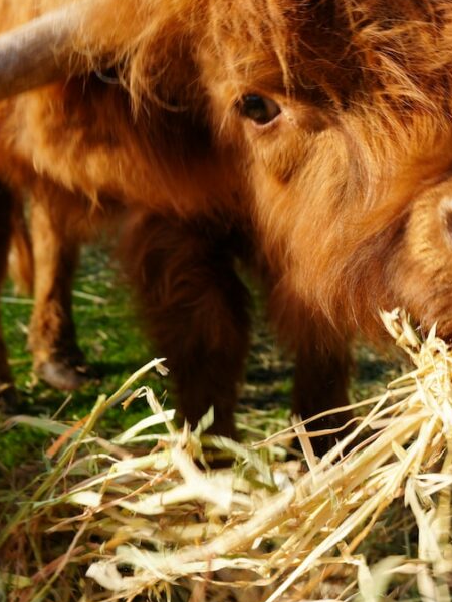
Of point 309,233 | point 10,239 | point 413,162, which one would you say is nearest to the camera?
point 413,162

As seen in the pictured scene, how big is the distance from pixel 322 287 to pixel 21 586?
1.06 m

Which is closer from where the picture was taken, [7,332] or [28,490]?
[28,490]

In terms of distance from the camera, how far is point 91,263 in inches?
270

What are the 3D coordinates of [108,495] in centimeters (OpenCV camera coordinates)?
(-31, 52, 243)

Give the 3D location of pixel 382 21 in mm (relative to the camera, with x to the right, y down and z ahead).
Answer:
(359, -642, 1997)

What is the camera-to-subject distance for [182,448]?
2.07 meters

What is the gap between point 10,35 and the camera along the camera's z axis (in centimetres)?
247

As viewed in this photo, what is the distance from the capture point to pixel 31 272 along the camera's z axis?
533cm

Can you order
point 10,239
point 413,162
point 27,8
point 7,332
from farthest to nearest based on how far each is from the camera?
point 7,332 > point 10,239 > point 27,8 > point 413,162

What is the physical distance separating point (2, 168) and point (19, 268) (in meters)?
1.34

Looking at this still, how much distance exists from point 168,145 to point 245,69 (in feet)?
1.90

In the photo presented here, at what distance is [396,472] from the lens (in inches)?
73.5

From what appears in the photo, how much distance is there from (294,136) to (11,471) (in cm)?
132

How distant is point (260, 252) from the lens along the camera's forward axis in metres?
3.00

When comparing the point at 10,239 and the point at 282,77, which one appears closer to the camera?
the point at 282,77

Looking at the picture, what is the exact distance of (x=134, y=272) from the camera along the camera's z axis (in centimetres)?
325

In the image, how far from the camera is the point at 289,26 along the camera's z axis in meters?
2.04

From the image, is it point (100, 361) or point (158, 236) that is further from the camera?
point (100, 361)

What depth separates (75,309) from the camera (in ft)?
19.3

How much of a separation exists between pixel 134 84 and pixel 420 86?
34.1 inches

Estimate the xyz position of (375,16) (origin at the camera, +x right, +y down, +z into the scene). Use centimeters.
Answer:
(34, -65, 200)

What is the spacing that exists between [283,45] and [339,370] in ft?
5.32
